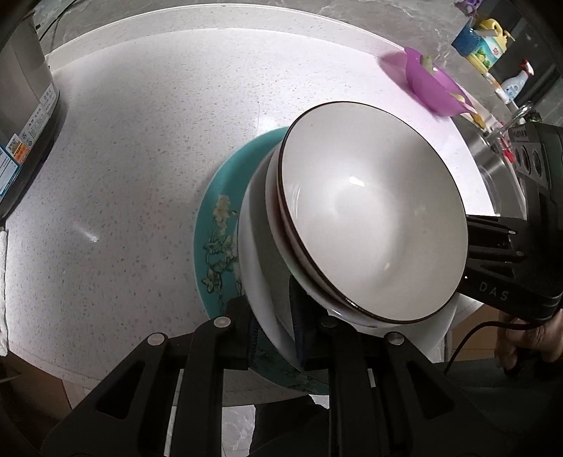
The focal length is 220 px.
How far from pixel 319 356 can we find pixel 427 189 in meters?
0.144

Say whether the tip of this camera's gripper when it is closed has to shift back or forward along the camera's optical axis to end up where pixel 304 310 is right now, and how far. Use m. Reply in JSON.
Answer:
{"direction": "back", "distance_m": 0.047}

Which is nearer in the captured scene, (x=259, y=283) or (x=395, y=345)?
(x=395, y=345)

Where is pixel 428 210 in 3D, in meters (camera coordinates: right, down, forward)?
(0.116, -0.016, 0.136)

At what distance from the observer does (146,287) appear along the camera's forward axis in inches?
6.40

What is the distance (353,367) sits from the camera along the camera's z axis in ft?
0.182

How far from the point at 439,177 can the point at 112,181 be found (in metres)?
0.299

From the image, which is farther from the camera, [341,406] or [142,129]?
[142,129]

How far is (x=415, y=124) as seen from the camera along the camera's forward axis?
1.111ft

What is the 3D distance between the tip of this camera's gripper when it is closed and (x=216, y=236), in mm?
48

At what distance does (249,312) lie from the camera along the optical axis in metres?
0.086

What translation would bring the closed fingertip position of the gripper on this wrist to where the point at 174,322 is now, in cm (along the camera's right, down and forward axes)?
(-8.2, 4.1, 2.7)

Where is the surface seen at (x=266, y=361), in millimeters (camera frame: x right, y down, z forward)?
(-4, 76, 113)

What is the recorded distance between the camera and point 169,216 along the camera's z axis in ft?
0.616

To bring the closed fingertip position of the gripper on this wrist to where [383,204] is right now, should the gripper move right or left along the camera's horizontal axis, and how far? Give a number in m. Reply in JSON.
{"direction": "right", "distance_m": 0.084}

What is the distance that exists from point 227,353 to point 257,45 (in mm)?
472

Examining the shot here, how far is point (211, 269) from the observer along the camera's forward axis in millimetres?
130

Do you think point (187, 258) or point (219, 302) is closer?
point (219, 302)

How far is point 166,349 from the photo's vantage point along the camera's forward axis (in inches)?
2.53

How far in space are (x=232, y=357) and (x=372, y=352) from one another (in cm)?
4.9

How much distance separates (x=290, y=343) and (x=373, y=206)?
0.117 m

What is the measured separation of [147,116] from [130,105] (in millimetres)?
50

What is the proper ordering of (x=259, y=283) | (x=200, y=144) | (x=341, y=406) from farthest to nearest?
1. (x=200, y=144)
2. (x=259, y=283)
3. (x=341, y=406)

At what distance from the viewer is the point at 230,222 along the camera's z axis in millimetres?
139

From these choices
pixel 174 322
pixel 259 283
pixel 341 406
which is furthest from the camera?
pixel 174 322

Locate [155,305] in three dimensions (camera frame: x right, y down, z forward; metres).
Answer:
(-0.099, 0.062, 0.159)

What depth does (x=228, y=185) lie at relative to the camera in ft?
0.487
